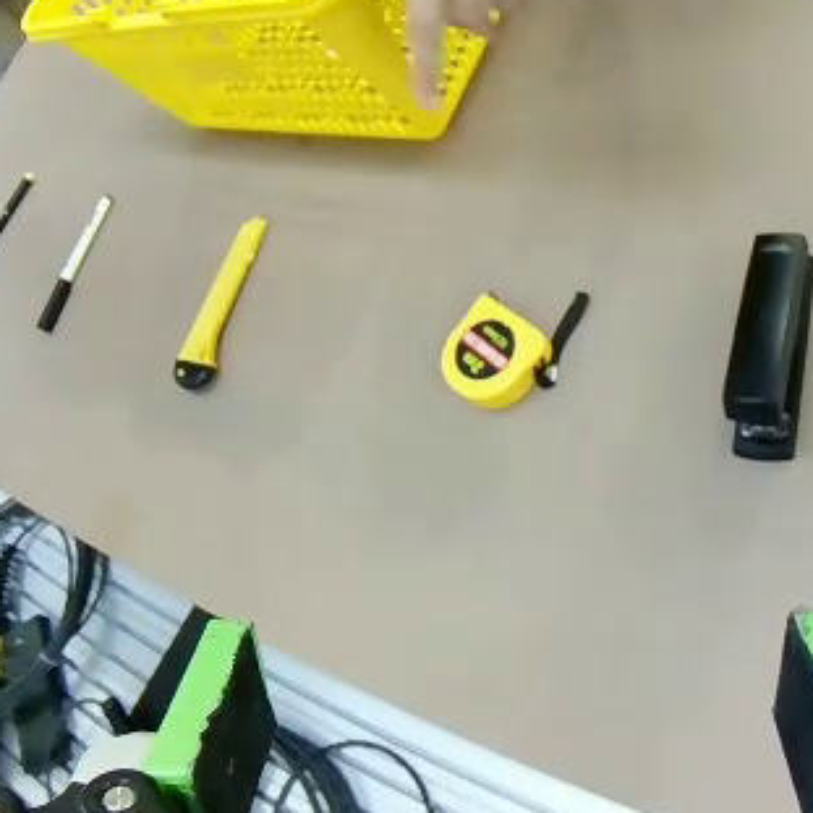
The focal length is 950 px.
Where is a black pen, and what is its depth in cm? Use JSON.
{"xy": [24, 181], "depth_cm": 88.6}
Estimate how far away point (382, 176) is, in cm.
63.0
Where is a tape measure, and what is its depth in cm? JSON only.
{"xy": [495, 356], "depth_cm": 48.5}
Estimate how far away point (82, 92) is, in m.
0.91
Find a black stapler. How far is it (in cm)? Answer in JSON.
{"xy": [775, 317], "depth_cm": 40.0}
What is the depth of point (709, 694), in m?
0.40
